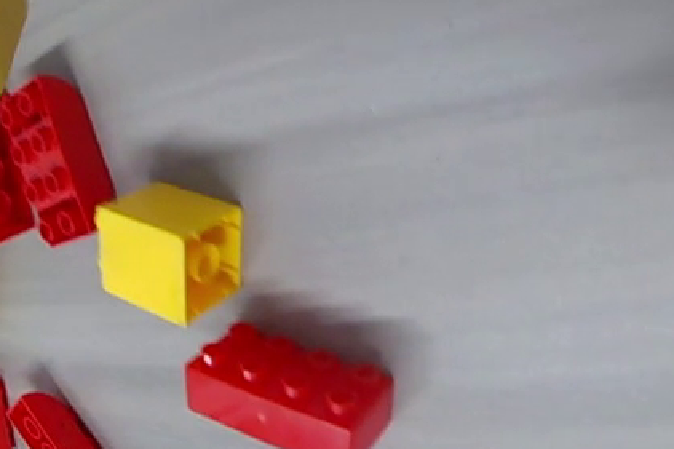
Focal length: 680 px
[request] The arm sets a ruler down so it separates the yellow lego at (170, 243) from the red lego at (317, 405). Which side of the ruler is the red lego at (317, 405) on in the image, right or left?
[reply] right
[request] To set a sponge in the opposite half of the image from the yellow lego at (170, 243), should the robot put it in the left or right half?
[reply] right
